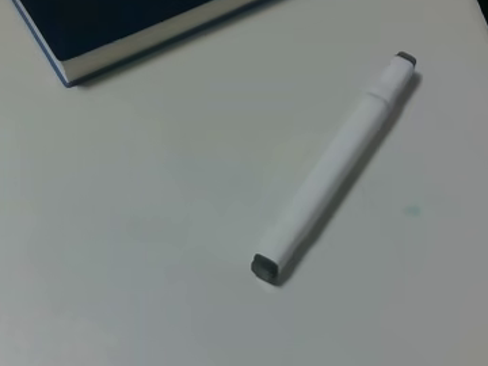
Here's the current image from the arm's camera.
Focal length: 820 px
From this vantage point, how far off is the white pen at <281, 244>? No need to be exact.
About 16 in from the camera.

